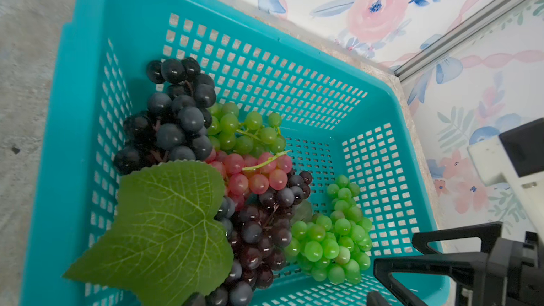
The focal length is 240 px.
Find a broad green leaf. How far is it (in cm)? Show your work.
Position in the image: (161, 229)
Edge pixels: (116, 209), (227, 275)
Size in pixels = √((227 − 116)² + (275 − 209)²) = 129 px
Real size ≈ 7.0 cm
Depth = focal length × real size ÷ size in pixels = 240 × 7.0 ÷ 129 = 13.0 cm
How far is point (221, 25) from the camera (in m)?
0.20
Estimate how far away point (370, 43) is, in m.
0.55
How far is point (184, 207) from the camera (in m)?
0.13
